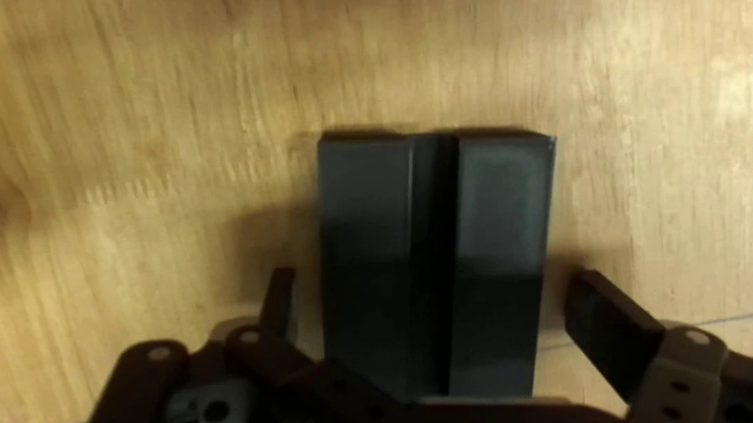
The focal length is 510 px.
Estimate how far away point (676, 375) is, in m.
0.093
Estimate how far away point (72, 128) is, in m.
0.150
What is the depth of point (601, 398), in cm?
17.2
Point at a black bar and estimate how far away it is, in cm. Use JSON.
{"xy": [507, 160], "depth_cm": 13.6}
